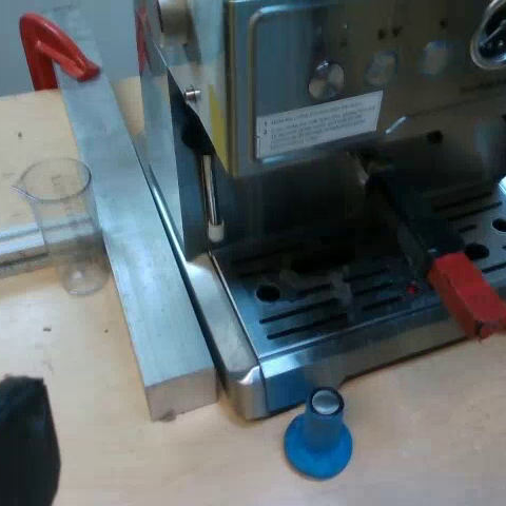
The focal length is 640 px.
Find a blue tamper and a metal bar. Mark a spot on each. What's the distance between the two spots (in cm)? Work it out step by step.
Blue tamper: pixel (318, 434), depth ≈ 43.5 cm
Metal bar: pixel (132, 253), depth ≈ 53.2 cm
Offset across the image ≈ 19.6 cm
Depth offset = 53.2 - 43.5 = 9.7 cm
Distance = sqrt(offset across the image^2 + depth offset^2) = sqrt(19.6^2 + 9.7^2) = 21.9 cm
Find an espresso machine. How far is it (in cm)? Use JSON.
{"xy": [364, 95], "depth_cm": 32.7}
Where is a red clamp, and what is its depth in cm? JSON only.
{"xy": [53, 47], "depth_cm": 69.9}
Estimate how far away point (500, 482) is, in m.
0.47
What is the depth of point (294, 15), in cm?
27.9
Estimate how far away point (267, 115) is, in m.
0.31
